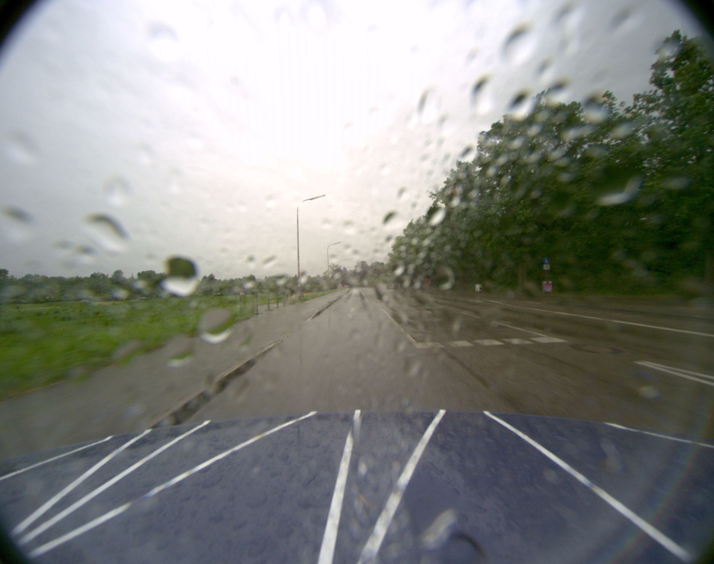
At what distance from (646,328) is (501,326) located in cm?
389

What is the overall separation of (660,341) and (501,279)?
85.0 ft

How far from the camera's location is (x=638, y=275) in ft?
57.4

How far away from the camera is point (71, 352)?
4.75m

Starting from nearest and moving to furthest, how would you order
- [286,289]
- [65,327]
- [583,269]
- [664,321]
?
[664,321], [583,269], [65,327], [286,289]

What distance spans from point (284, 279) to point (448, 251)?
138ft

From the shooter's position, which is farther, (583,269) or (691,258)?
(583,269)

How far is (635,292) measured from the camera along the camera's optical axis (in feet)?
57.8

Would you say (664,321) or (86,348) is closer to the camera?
(86,348)

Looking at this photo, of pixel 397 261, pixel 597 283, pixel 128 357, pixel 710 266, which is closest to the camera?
pixel 128 357

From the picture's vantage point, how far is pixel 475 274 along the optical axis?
3925 centimetres

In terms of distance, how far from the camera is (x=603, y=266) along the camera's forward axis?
2020cm

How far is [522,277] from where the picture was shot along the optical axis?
24745 mm

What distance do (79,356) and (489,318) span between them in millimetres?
12465

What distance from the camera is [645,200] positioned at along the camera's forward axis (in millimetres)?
15789

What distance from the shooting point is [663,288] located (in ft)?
54.9

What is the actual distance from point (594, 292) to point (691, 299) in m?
5.45

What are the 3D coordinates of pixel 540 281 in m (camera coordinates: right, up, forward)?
(19.15, 0.37, 26.35)

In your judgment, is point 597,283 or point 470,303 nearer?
point 470,303

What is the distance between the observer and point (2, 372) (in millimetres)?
3708

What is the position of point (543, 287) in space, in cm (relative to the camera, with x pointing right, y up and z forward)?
(1835, -22, 2490)

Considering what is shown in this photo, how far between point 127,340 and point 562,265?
29.8 m

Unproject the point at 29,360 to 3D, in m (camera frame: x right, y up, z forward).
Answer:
(-5.76, -1.33, 4.39)
